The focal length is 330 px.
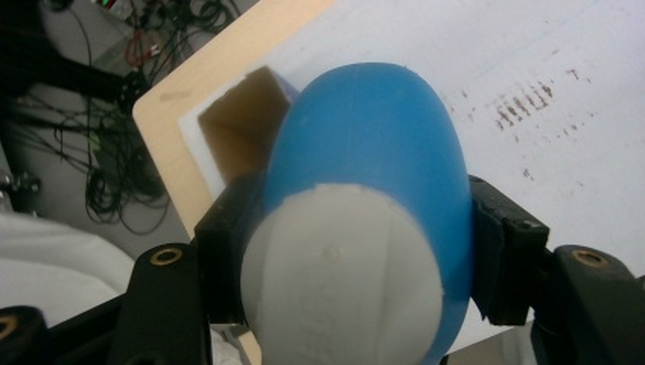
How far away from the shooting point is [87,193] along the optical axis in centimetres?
141.6

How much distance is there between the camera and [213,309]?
0.257 feet

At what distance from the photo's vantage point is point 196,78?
55.2cm

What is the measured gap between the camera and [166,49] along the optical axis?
1.296 meters

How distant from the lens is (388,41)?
1.478ft

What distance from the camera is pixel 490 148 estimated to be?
415mm

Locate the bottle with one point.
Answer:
(373,189)

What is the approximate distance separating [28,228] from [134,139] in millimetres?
542

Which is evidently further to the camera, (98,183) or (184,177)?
(98,183)

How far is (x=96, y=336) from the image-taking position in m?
0.066

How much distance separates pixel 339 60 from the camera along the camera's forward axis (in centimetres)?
46.9

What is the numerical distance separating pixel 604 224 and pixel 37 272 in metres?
1.654

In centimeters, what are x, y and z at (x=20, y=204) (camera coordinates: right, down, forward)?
(-135.0, 10.1, 146.6)

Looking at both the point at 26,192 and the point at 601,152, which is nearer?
the point at 601,152

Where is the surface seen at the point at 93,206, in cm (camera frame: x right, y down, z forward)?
(-98.1, 10.4, 140.8)

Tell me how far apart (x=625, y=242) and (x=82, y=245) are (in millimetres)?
1636

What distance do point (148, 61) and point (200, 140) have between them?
101.6 centimetres
